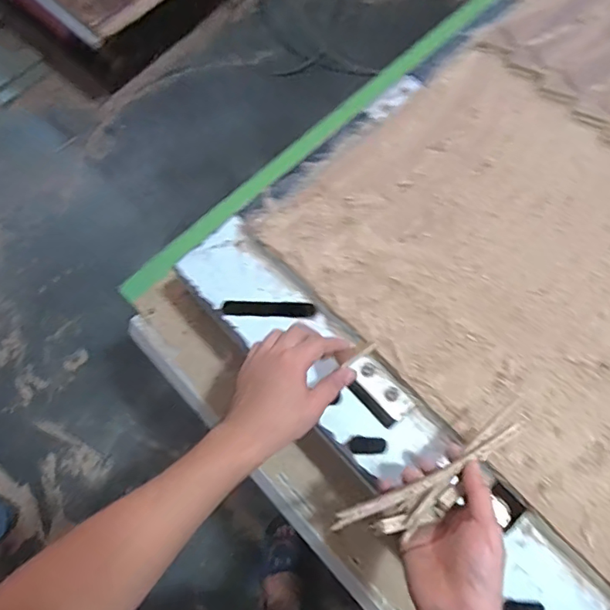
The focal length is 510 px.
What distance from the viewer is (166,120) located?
1.897 meters

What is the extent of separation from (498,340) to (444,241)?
0.145m

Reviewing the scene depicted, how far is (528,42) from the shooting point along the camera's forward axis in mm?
771

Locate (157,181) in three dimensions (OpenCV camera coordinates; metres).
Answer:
(-0.547, -0.458, 1.894)

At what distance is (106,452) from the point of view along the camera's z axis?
58.01 inches

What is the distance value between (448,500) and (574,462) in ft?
0.632

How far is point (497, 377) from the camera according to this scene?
0.623m

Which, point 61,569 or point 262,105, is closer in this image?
point 61,569

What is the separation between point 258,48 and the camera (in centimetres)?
193.0

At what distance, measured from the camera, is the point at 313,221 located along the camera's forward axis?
694 millimetres

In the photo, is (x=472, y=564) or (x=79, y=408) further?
(x=79, y=408)

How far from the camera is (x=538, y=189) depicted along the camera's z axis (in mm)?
697

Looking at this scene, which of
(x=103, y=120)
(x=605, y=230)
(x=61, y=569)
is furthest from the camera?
(x=103, y=120)

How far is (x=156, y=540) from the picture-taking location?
1.488ft

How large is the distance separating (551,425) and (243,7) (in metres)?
1.861

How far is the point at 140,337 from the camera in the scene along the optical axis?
0.804 metres

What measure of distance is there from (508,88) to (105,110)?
1552 mm

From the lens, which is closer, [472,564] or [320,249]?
[472,564]

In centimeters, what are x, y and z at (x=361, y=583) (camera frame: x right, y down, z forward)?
(7.8, 38.3, 70.1)

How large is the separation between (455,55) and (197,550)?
1305 millimetres

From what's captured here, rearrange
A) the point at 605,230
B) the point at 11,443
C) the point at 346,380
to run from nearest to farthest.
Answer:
the point at 346,380 < the point at 605,230 < the point at 11,443

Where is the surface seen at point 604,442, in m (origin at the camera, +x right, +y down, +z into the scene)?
(0.348, 0.160, 0.593)

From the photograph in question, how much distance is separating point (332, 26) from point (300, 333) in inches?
67.45
